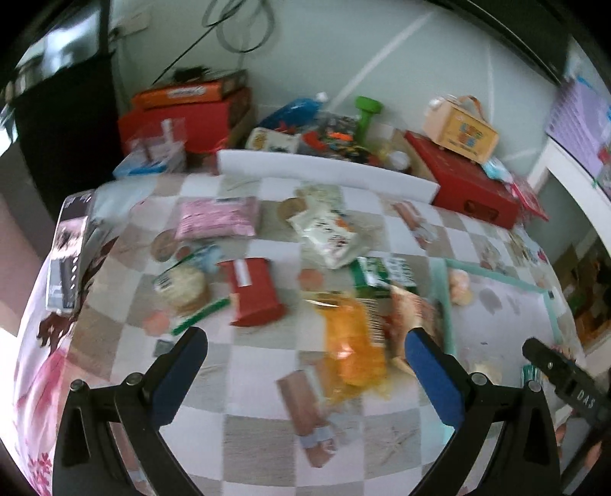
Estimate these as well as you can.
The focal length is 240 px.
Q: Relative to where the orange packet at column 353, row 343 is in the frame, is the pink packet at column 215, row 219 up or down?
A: Up.
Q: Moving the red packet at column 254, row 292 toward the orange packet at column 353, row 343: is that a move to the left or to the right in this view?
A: Right.
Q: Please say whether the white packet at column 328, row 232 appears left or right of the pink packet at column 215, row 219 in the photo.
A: Right.
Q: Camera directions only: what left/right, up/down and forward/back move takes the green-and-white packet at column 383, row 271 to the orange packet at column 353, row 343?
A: 5.0 cm to the left, 5.5 cm down and 7.5 cm back.
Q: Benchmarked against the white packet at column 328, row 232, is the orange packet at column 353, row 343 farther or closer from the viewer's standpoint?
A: Closer.
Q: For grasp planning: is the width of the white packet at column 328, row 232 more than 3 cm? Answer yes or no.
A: Yes.
